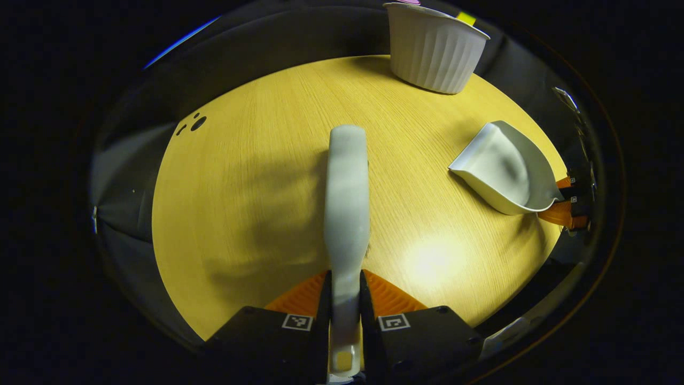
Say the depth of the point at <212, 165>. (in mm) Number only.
208
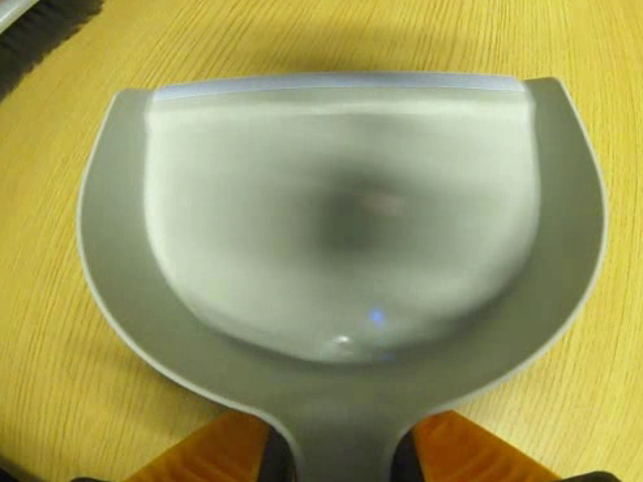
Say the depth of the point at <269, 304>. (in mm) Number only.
172
